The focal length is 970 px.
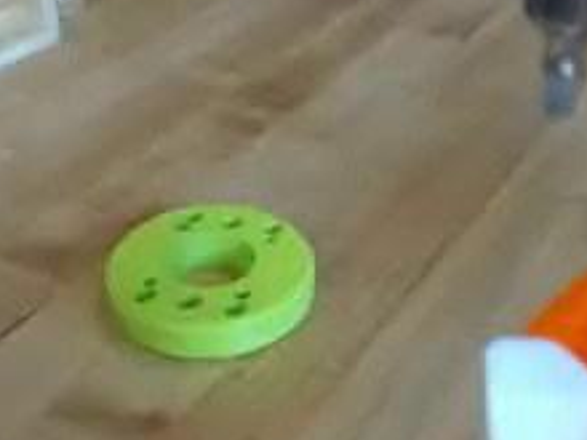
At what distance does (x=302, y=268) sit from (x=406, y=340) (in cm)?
5.6

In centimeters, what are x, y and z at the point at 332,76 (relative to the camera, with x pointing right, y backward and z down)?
(2.6, -63.2, -9.3)

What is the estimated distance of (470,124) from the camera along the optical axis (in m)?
0.58

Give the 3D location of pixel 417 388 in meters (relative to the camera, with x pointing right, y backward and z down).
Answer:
(0.052, -0.403, 0.070)

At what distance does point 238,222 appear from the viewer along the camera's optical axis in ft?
1.55

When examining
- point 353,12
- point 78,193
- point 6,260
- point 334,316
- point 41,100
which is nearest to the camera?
point 334,316

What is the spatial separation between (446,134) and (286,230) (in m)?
0.15

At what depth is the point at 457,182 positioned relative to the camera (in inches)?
20.79

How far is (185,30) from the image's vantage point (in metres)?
0.69

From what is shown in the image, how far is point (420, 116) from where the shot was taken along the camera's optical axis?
589 mm

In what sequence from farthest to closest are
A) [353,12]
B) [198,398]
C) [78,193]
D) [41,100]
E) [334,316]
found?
[353,12], [41,100], [78,193], [334,316], [198,398]

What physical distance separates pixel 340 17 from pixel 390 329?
33.5cm

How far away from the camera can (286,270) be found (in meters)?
0.44

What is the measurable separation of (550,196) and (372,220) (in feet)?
0.33

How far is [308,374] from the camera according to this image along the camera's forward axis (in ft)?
1.35

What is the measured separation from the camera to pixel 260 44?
0.67 metres

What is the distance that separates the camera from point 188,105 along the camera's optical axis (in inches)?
23.65

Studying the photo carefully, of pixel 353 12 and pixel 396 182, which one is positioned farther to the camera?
pixel 353 12

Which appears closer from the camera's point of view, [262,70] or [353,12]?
[262,70]

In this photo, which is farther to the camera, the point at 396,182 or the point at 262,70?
the point at 262,70

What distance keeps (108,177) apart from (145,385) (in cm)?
16.1

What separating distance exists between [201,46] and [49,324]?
277 mm

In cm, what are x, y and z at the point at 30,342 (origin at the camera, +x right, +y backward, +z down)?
(-11.0, -43.5, 5.3)
